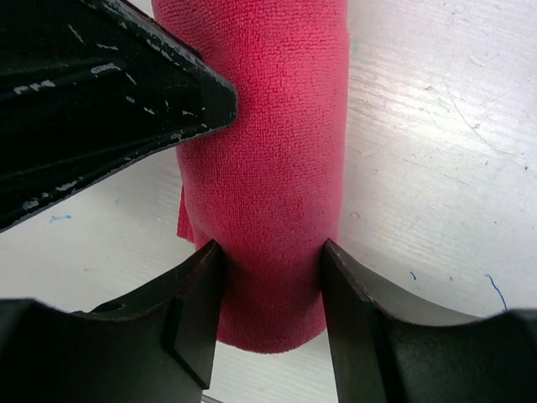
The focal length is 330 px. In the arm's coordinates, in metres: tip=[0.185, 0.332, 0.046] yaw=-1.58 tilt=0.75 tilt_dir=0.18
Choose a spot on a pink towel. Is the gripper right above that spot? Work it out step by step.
Pink towel: pixel (263, 180)
Spot straight below the gripper: (272, 246)
Gap right in the image ≈ 0.002 m
Gap up in the image ≈ 0.031 m
Image right, in the arm's axes = (cos(yaw), sin(yaw)) = (cos(-1.58), sin(-1.58)) = (-0.009, -1.000)
Image up, in the arm's axes = (-sin(yaw), cos(yaw)) = (1.000, -0.009)
Move = gap right × image right + gap up × image up = 0.002 × (-0.009, -1.000) + 0.031 × (1.000, -0.009) = (0.031, -0.002) m
Goal = tip + move = (0.185, 0.332) + (0.031, -0.002) = (0.216, 0.330) m
Distance to move = √(0.031² + (-0.002)²) = 0.031 m
Lined up (within 0.02 m)? 0.031 ≥ 0.02, so no
